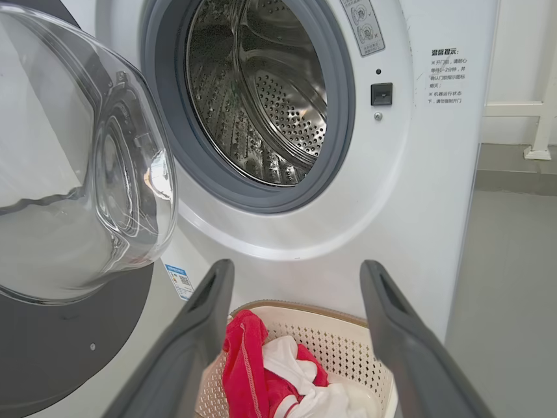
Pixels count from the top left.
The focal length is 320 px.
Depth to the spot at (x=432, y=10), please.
28.9 cm

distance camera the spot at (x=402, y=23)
31.4 cm

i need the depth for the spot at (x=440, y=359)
6.7 cm

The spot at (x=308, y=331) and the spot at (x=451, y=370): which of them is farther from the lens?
The spot at (x=308, y=331)

